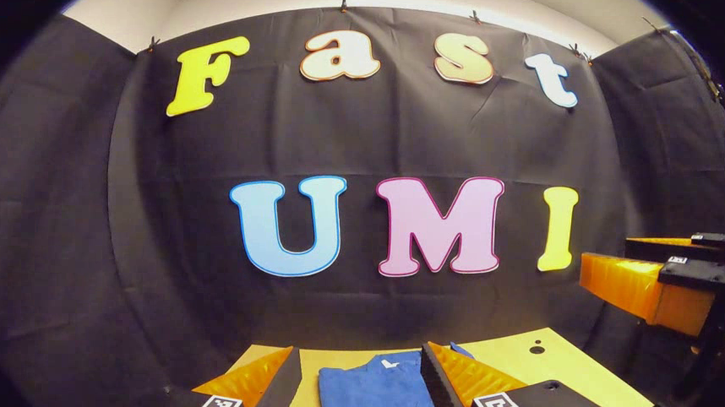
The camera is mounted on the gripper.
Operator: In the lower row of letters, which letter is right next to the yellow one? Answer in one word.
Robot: M
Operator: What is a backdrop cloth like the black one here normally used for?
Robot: It is normally used to give a plain background and hide what is behind it.
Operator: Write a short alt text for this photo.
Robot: Colourful cut-out letters hang on a black cloth backdrop above a yellowish table, with robot gripper fingers in view.
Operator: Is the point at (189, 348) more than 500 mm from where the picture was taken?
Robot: yes
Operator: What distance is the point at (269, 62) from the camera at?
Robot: 698 mm
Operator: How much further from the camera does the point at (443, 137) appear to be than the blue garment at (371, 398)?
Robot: 257 mm
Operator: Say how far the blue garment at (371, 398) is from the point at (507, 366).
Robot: 408 mm
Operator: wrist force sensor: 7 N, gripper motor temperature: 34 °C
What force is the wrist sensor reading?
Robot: The wrist force sensor is reading 7 N.
